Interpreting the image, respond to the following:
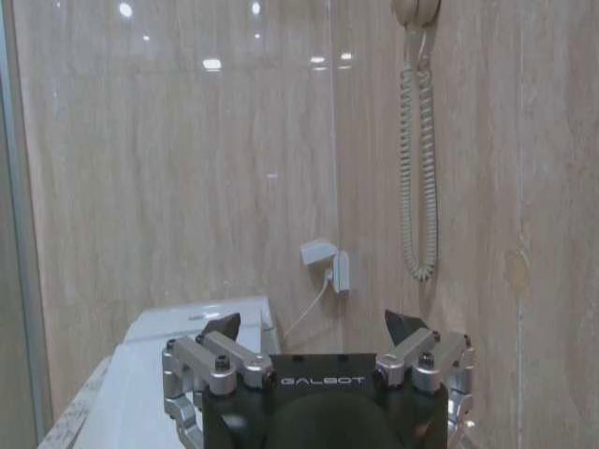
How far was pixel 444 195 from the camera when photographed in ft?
1.50

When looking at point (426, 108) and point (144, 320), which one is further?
point (144, 320)

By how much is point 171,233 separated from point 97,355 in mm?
415

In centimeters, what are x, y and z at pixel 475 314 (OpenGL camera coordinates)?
(23.0, -8.7, -39.5)

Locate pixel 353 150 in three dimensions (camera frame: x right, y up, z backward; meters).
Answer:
(0.154, 0.168, -0.892)

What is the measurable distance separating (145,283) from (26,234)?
392mm

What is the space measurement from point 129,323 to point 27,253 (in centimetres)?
36.3

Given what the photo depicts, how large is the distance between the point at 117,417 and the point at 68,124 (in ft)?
2.64

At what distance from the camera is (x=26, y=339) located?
39.45 inches

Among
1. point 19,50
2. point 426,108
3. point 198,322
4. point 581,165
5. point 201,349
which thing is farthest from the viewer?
point 19,50

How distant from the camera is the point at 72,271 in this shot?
1046 millimetres

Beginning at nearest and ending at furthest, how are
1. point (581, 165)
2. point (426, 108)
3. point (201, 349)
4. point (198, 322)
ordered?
point (201, 349), point (581, 165), point (426, 108), point (198, 322)

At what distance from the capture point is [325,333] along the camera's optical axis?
1124mm

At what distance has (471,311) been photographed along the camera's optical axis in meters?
0.41

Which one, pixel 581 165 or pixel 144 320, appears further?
pixel 144 320

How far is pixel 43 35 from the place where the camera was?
1022 millimetres

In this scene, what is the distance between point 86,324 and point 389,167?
1.08 m

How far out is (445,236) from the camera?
0.46m

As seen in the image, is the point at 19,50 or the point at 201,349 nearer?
the point at 201,349

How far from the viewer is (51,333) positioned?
1.05m

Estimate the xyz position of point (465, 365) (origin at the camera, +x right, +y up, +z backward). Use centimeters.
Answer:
(9.0, -5.7, -16.4)

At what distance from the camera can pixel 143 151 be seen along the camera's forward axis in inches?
41.30

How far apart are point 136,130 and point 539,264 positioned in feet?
3.72
